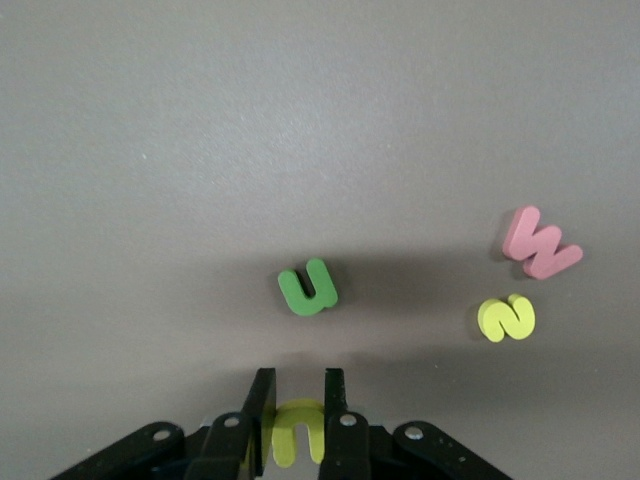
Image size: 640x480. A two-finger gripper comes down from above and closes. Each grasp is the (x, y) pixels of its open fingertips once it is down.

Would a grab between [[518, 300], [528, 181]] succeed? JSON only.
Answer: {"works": false, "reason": "blocked"}

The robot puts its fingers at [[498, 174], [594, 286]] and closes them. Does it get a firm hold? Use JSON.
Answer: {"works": true}

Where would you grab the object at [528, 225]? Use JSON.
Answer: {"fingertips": [[459, 257], [615, 235]]}

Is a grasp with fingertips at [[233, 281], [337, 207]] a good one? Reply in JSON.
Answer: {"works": false, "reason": "misses"}

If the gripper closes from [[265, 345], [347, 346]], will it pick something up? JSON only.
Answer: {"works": false, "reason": "misses"}

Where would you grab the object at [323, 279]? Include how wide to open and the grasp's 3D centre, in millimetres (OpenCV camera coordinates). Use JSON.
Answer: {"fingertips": [[265, 305], [352, 266]], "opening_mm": 46, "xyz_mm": [-7, 20, 187]}

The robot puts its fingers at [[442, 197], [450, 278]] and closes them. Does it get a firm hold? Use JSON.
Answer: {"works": false, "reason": "misses"}

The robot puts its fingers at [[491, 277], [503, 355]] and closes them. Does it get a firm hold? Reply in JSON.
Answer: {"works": true}

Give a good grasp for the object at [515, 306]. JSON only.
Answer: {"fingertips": [[495, 275], [508, 355]]}

